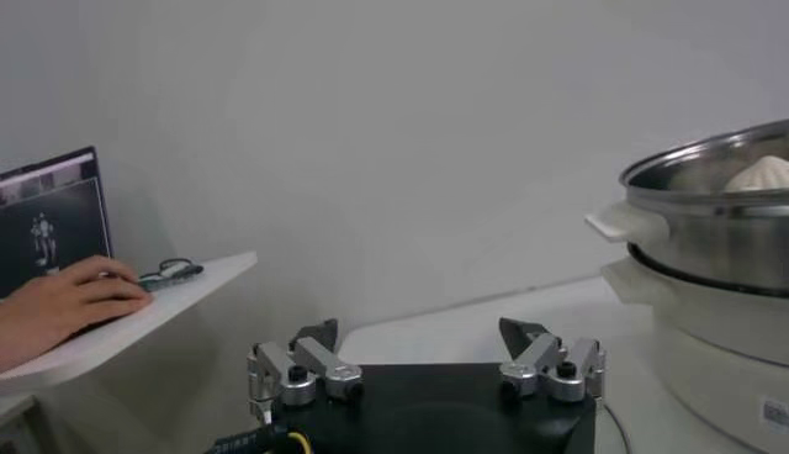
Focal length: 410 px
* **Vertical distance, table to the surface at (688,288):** 5.4 inches
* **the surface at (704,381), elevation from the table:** 2.0 inches
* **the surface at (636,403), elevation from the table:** 0.0 inches
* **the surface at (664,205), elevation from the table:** 8.0 inches
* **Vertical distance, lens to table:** 12.2 inches
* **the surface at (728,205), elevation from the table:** 8.2 inches
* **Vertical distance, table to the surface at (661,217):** 7.6 inches
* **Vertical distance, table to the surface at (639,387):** 0.0 inches
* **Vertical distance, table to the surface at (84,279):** 10.5 inches
